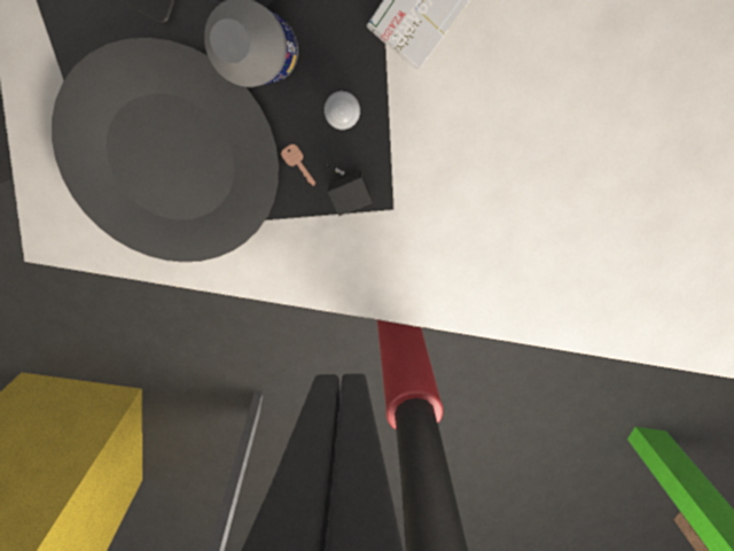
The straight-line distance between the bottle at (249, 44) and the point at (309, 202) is 24 cm.
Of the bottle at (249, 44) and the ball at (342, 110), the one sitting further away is the ball.
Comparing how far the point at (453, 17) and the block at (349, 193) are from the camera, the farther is the block at (349, 193).
